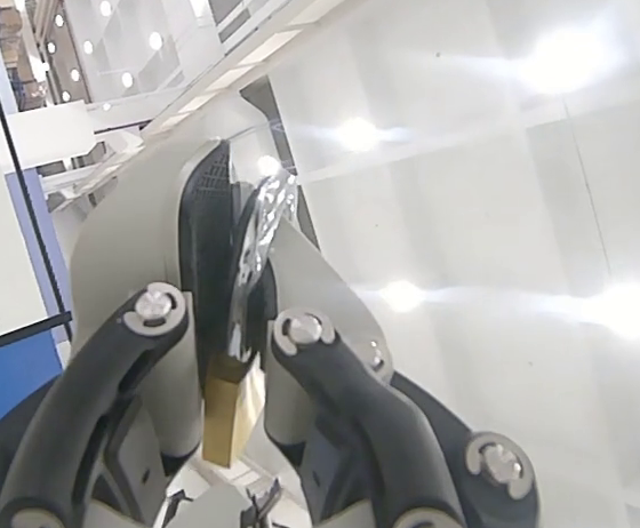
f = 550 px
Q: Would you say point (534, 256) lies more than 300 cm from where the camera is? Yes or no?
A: yes
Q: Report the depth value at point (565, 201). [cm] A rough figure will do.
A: The depth is 618 cm.
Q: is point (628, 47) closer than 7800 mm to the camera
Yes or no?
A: yes
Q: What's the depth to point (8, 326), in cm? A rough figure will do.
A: 269 cm, roughly.
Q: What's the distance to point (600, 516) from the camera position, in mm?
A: Point (600, 516) sits about 7173 mm away.
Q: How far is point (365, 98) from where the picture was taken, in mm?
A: About 7475 mm from the camera.
